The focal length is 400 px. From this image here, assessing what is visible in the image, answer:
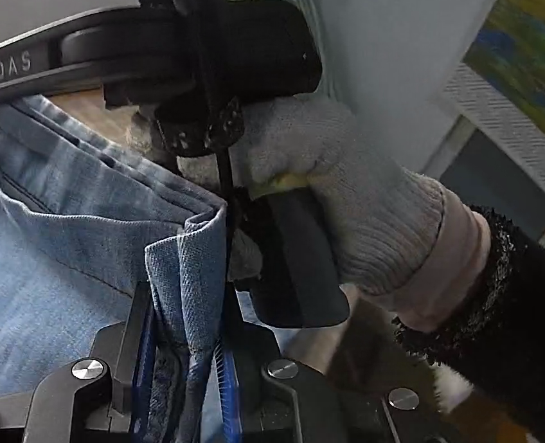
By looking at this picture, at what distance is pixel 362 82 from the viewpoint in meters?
1.307

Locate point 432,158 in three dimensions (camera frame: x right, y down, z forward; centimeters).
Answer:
(57.7, -20.8, 130.8)

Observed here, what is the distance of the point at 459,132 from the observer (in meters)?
1.236

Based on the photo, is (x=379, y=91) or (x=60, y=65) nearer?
(x=60, y=65)

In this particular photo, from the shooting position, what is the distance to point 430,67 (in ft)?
3.906

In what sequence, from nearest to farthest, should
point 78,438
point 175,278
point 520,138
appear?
point 78,438 < point 175,278 < point 520,138

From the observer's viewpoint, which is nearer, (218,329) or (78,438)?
(78,438)

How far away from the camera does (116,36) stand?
7.4 cm

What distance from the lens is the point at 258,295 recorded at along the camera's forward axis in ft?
0.437

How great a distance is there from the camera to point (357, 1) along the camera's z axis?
3.933ft

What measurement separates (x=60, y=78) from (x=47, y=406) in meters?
0.069

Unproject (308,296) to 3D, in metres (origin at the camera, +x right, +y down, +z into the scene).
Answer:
(0.012, 0.024, 0.128)

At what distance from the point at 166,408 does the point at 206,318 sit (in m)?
0.031

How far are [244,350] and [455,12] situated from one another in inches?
53.28

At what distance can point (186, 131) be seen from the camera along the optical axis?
10.5cm

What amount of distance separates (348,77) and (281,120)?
133.0 cm

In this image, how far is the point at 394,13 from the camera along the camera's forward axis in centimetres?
116.2

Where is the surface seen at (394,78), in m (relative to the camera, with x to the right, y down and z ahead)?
(0.443, -0.478, 1.263)

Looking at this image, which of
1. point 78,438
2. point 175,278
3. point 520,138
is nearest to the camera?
point 78,438

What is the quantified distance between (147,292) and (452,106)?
1.351 m

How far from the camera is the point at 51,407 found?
57 mm

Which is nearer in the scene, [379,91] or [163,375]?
[163,375]

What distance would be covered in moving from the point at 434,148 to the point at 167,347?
53.78 inches
